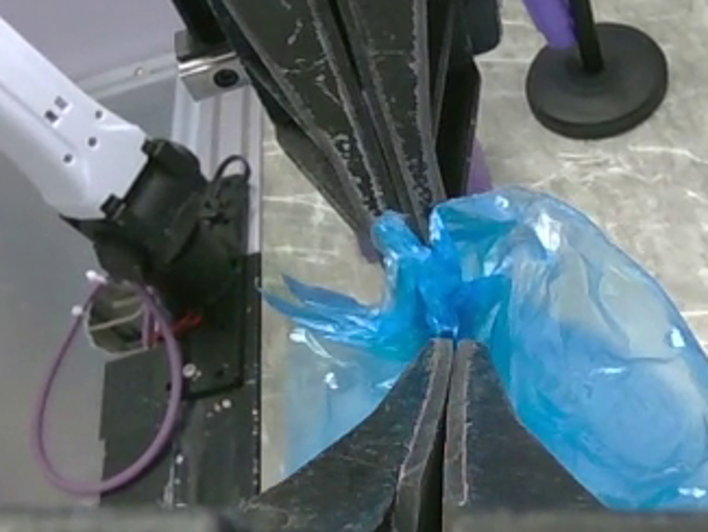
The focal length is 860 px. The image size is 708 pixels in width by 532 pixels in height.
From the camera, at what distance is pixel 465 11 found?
193 mm

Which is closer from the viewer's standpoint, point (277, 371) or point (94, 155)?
point (94, 155)

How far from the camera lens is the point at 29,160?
54.8 centimetres

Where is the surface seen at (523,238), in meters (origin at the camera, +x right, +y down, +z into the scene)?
(0.033, -0.005, 0.163)

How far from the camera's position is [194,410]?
65.2 cm

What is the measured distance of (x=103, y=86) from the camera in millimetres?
906

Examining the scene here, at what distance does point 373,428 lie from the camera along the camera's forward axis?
0.104 metres

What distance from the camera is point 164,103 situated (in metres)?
0.860

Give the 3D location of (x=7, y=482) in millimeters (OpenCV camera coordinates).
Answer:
(-254, 161, 681)

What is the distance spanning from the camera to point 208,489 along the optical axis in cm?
61.4

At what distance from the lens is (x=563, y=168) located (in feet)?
2.125

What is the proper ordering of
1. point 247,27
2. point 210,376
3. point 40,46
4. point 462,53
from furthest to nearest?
point 40,46, point 210,376, point 462,53, point 247,27

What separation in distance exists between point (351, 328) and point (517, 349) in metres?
0.032

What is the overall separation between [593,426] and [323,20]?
0.293 feet

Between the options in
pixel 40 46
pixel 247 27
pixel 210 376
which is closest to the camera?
pixel 247 27

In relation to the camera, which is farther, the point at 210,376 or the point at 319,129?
the point at 210,376

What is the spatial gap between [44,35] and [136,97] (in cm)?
10.3

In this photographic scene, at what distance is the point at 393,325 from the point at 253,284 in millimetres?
546

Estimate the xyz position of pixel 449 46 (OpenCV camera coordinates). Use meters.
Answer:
(0.020, -0.046, 0.180)

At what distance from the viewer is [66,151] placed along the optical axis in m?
0.548

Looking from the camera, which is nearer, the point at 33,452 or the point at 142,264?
the point at 142,264

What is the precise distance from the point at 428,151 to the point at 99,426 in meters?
0.574

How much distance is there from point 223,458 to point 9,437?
19.0 centimetres
